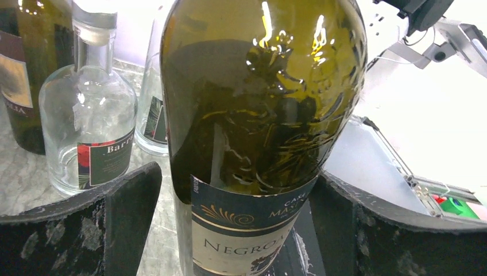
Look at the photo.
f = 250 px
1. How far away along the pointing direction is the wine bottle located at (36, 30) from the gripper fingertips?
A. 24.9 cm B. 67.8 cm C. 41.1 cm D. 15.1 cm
D
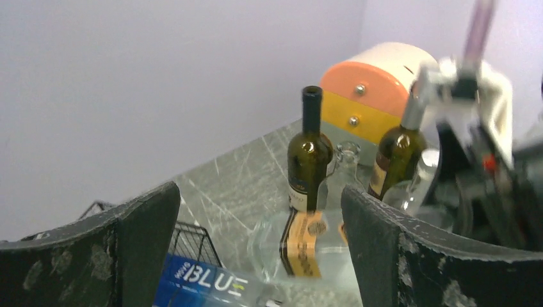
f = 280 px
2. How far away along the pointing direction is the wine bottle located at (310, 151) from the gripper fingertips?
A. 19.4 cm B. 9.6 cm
A
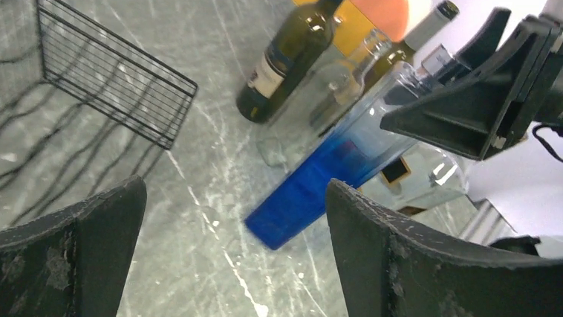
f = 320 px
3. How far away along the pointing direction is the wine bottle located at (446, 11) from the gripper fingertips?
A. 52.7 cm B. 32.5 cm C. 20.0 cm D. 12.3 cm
B
